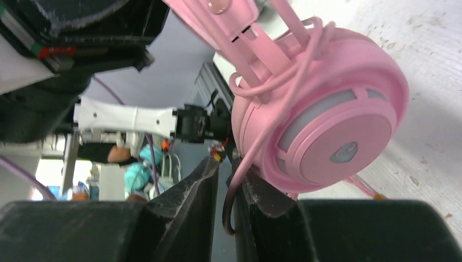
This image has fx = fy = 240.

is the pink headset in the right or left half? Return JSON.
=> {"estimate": "right"}
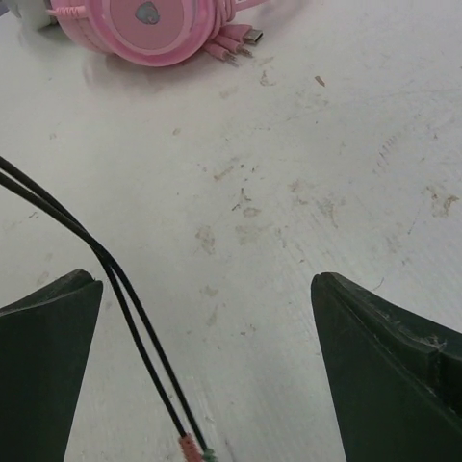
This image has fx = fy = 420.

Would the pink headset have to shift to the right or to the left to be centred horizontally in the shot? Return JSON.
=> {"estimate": "right"}
